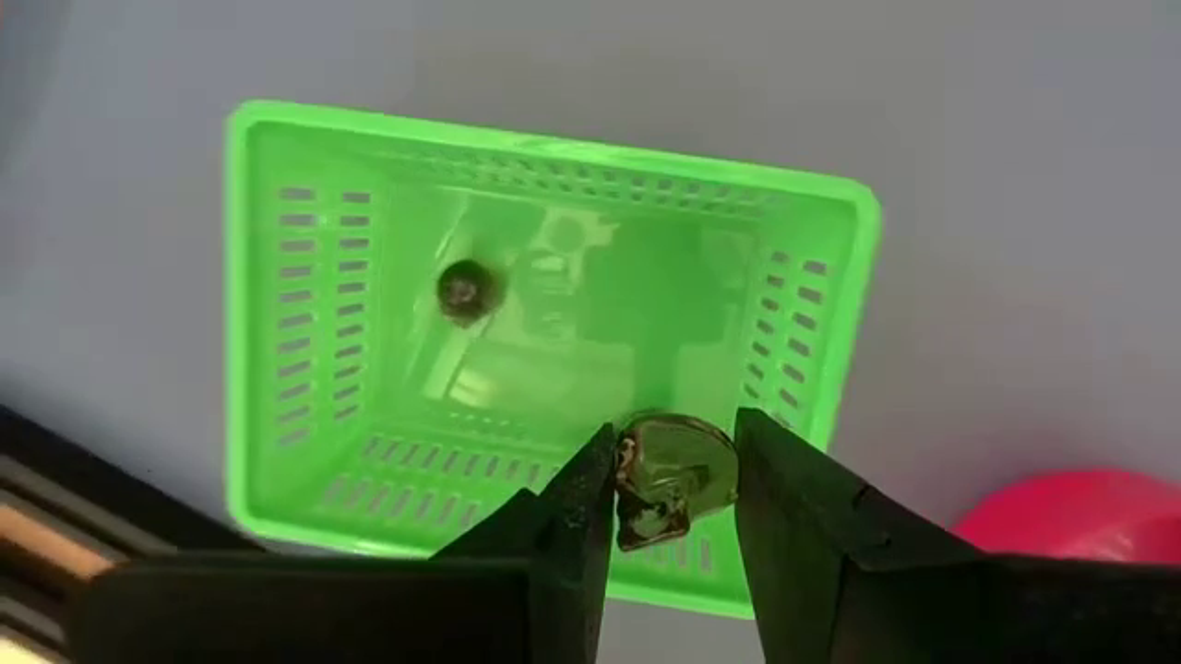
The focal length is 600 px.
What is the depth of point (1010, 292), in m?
0.19
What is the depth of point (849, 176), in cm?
18.5
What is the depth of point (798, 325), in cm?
15.7
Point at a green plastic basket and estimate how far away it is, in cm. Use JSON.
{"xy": [683, 264], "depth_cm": 19.3}
